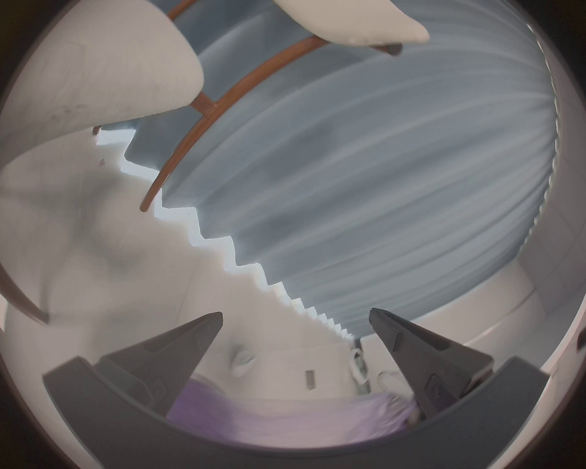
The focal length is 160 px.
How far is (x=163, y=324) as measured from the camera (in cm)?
31.3

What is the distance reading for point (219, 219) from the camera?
490 mm

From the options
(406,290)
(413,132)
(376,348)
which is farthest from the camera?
(376,348)

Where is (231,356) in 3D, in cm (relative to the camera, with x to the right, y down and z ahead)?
(-21.0, 42.0, 43.9)

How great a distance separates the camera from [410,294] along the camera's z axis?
1023 mm

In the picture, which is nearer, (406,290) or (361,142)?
(361,142)

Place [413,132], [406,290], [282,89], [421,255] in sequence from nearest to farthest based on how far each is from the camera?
[282,89] → [413,132] → [421,255] → [406,290]

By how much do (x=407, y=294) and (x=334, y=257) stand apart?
869 millimetres

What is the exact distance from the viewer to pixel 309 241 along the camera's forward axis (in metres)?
0.691

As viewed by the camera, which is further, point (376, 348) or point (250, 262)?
point (376, 348)

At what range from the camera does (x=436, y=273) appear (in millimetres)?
862

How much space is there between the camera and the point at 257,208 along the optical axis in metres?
0.475

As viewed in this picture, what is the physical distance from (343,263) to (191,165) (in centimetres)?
76.0

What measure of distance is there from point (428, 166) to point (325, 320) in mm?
1301

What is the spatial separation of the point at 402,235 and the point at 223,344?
0.788 m

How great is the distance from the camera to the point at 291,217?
1.873ft

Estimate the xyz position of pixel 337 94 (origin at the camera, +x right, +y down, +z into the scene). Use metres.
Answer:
(0.107, -0.334, 0.290)

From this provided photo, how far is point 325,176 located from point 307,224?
0.554ft

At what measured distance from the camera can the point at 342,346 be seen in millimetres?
1344

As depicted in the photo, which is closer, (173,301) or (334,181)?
(173,301)

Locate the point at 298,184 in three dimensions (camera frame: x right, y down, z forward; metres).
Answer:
(0.016, -0.139, 0.423)

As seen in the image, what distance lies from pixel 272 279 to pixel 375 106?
0.795 m

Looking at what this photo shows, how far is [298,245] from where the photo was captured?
70.7cm
